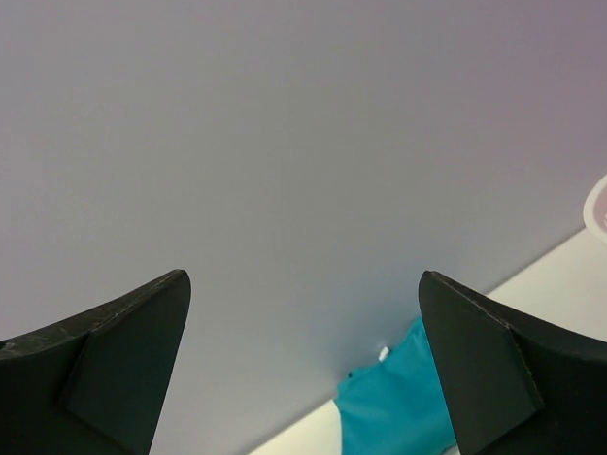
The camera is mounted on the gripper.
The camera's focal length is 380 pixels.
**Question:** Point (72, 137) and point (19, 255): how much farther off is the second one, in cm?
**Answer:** about 9 cm

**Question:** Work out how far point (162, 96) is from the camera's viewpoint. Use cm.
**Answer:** about 46 cm

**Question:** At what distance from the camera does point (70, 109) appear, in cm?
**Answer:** about 46 cm

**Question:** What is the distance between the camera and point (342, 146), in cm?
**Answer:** about 49 cm

